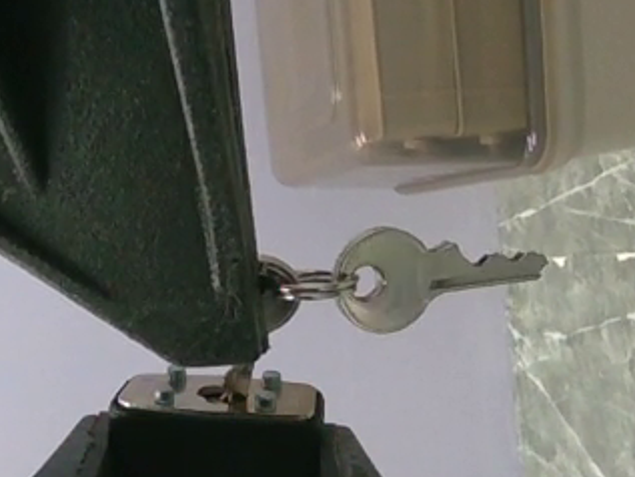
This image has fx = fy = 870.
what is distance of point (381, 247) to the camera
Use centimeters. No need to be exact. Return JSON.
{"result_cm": 14}
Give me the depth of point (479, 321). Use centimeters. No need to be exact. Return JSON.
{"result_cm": 75}
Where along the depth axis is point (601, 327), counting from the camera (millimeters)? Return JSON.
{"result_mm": 621}
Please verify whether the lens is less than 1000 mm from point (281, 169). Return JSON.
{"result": true}
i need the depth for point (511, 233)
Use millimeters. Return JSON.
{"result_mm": 737}
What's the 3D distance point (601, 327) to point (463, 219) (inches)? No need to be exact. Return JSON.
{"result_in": 7}
